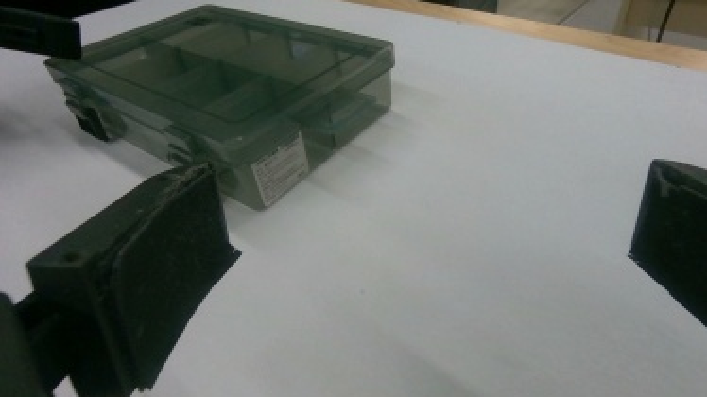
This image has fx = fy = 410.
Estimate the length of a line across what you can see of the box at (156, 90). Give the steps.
Physical span ≈ 20.9 cm
Endpoints: (48, 68), (357, 132)
Apparent span = √((357 − 48)² + (132 − 68)²) = 316 px
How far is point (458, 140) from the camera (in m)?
0.264
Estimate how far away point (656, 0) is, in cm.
129.4
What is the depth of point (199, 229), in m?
0.079
